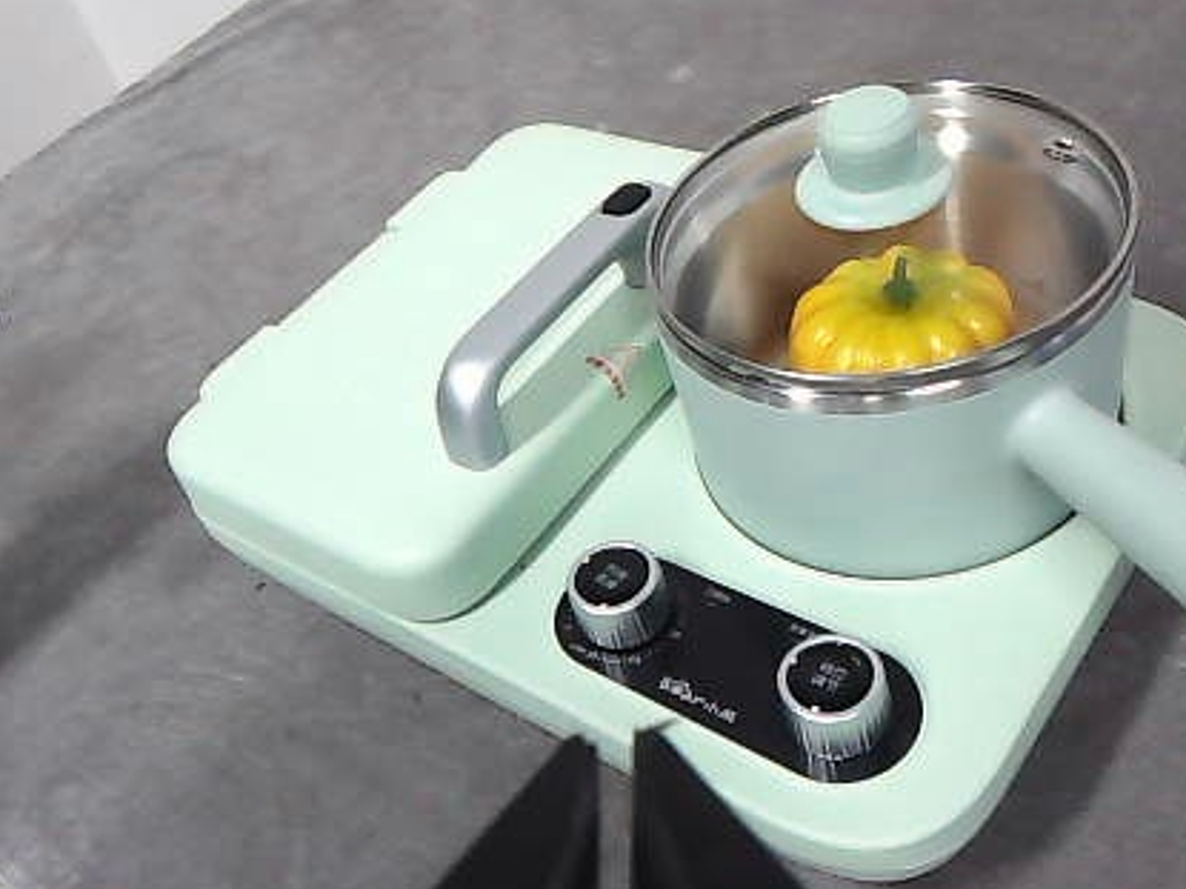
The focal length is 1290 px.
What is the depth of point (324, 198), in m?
0.791
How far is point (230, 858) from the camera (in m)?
0.483
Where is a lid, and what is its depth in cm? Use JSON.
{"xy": [990, 172], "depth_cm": 44.0}
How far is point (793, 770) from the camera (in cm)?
39.0
